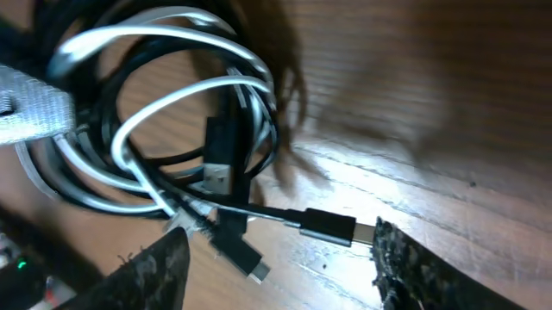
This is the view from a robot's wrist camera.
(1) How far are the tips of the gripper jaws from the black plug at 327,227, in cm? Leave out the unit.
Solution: 2.2
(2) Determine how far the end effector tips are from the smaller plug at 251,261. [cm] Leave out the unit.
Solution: 1.8
